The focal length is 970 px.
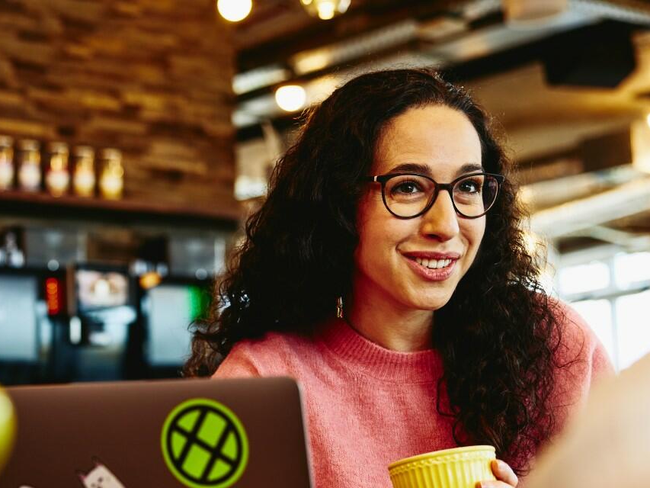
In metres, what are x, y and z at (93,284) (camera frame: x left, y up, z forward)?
(1.09, -0.19, 4.59)

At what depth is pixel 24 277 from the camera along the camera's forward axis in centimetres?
443

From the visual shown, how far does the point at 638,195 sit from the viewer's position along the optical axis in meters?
9.54

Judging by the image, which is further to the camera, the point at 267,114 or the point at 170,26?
the point at 267,114

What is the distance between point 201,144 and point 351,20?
1.55 metres

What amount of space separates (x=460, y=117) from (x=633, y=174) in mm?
7627

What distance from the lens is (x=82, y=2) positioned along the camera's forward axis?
17.4ft

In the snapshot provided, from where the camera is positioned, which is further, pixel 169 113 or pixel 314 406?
pixel 169 113

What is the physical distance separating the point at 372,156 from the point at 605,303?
43.5 feet

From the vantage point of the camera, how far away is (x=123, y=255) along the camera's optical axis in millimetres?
5186

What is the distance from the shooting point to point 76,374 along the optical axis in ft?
15.0

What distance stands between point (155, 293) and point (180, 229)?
60 centimetres

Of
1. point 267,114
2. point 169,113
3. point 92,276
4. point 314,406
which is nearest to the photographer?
point 314,406

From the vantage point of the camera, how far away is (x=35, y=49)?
511 centimetres

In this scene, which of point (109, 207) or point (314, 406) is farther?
point (109, 207)

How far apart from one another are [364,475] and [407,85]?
663 millimetres

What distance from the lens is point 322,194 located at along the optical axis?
5.55 ft

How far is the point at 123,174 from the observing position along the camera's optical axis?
530 cm

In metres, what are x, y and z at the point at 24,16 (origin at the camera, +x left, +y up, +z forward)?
(1.57, 1.19, 5.09)

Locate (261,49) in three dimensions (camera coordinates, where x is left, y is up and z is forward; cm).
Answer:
(48, 148, 742)

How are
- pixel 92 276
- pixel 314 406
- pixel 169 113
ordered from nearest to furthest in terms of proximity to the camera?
1. pixel 314 406
2. pixel 92 276
3. pixel 169 113

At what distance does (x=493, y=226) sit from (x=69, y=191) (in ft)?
11.4

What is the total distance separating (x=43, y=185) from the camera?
192 inches
